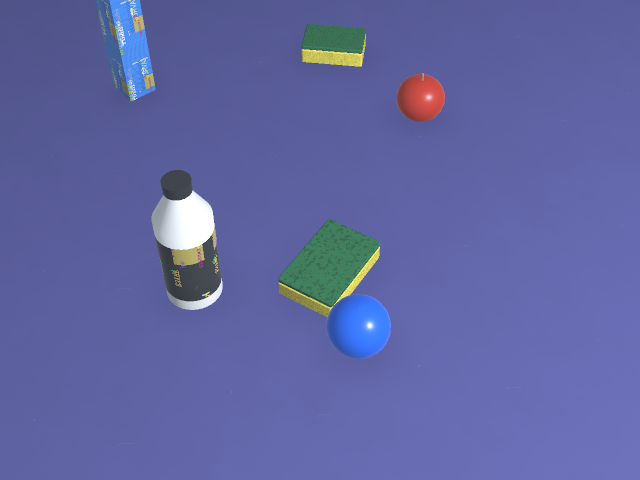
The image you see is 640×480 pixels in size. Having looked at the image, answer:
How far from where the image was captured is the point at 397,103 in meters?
1.15

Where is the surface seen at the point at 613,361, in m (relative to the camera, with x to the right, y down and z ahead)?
(0.306, 0.127, 0.904)

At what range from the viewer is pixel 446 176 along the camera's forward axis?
1.09 meters

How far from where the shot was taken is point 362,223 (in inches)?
40.86

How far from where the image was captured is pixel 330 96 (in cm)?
120.0

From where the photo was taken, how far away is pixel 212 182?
42.75 inches

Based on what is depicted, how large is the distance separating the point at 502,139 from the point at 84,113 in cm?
56.2

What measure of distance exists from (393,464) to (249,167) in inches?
17.46

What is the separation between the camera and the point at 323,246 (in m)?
0.98

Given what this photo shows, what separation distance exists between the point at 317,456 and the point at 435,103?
50.7 centimetres

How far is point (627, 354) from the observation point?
35.82 inches

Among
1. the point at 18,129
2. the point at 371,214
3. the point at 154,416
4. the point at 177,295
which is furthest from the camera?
the point at 18,129

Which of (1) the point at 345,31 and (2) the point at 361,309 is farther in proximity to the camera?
(1) the point at 345,31

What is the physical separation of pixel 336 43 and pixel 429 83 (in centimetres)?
17.8

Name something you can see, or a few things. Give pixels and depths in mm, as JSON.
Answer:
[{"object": "ball", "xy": [358, 326], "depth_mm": 861}, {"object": "sponge", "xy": [329, 267], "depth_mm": 957}]

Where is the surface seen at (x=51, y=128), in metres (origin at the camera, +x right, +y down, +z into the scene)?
(-0.358, -0.149, 1.156)

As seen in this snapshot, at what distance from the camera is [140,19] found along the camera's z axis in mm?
1122

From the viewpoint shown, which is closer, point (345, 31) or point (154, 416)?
point (154, 416)
